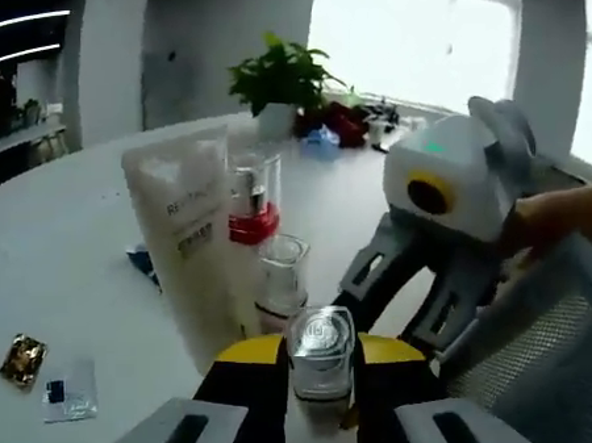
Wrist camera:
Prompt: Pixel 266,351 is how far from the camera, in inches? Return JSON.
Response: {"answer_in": 3.8}

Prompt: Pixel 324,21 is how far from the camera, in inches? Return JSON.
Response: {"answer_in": 75.0}

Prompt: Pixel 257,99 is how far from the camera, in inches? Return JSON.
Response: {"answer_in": 32.6}

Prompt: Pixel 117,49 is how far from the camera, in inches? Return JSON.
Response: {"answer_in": 72.1}

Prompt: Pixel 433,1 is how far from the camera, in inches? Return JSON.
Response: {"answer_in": 58.4}

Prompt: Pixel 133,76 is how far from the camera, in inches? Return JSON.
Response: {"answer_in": 84.6}

